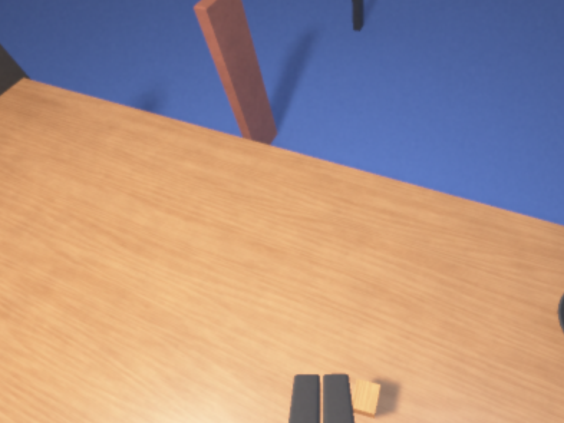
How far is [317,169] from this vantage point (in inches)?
26.08

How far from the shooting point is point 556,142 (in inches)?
52.27

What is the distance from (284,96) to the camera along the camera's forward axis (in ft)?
5.772

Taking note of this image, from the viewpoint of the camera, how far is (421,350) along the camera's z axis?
1.500 ft

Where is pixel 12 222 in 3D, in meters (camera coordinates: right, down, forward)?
(-0.461, 0.022, 0.723)

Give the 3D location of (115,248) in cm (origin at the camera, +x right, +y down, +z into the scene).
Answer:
(-26.2, 6.1, 64.6)

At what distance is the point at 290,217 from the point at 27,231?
0.452 metres

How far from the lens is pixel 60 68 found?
7.269 ft

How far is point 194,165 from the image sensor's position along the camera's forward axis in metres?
0.724

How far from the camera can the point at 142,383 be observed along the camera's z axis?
1.672 ft

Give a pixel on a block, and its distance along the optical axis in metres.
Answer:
[365, 397], 0.403 metres

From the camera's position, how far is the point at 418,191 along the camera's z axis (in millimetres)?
596
